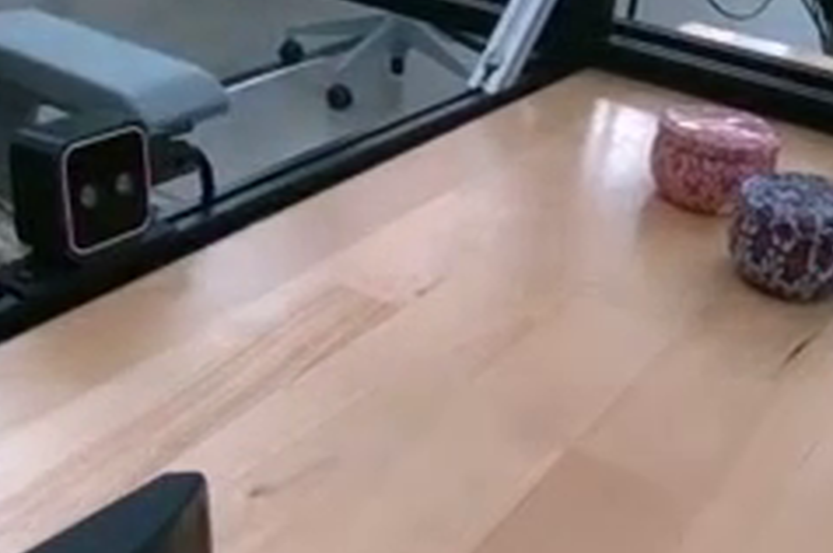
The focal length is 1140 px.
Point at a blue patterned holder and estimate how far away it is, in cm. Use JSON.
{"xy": [803, 232], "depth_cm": 47.2}
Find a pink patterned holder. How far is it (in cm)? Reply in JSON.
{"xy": [712, 145], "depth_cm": 54.8}
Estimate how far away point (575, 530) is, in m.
0.339
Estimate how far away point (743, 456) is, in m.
0.383
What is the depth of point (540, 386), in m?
0.409
